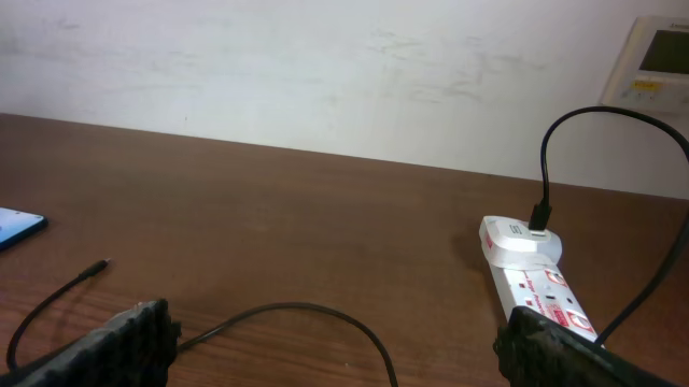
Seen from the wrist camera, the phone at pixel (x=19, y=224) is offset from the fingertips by 35 cm to the left.
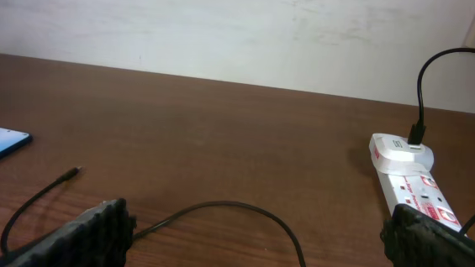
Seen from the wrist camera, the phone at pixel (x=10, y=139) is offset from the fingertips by 35 cm to the left.
